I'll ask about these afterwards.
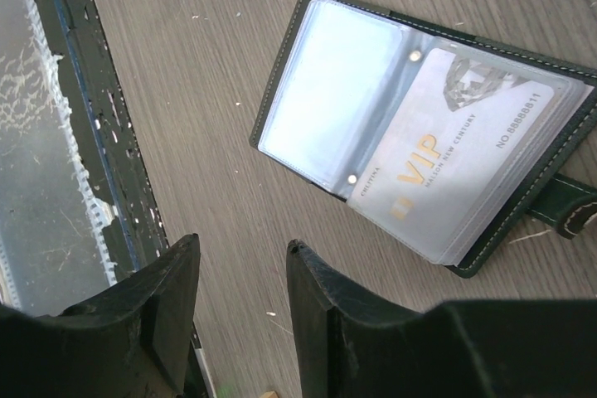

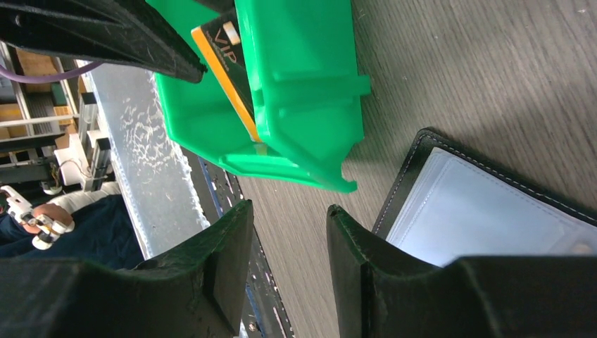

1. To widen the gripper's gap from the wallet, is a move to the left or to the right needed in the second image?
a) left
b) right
a)
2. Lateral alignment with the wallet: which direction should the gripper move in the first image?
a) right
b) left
a)
